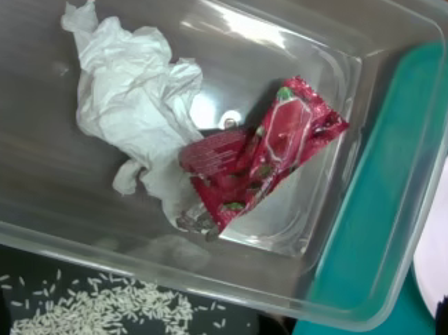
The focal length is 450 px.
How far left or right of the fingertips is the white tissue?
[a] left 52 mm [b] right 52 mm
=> [a]
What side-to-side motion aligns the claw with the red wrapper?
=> right 11 mm
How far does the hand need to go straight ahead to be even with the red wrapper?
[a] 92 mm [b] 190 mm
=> [b]
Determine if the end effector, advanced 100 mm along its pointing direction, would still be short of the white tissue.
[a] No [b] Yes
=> [b]
